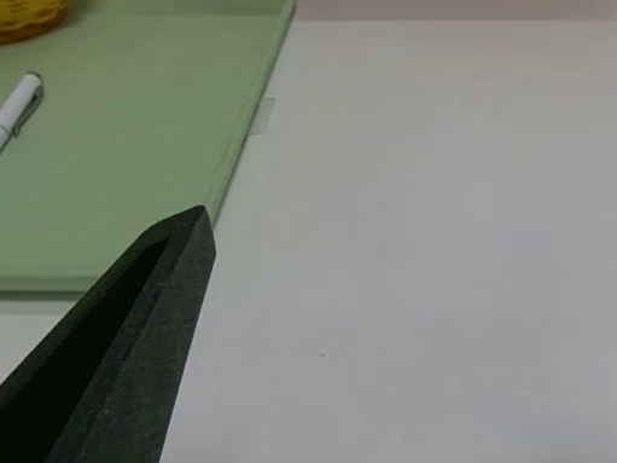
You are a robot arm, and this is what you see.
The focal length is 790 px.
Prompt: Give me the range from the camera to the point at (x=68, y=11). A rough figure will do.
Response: 18 in

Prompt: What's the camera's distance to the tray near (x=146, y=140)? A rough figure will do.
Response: 14 in

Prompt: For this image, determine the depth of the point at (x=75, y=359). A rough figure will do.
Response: 4 in

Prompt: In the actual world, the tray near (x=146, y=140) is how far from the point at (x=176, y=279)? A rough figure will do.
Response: 10 in

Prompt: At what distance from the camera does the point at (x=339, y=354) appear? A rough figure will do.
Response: 10 in

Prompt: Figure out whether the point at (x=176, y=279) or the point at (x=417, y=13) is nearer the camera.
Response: the point at (x=176, y=279)

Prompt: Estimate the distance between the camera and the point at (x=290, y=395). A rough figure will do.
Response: 9 in

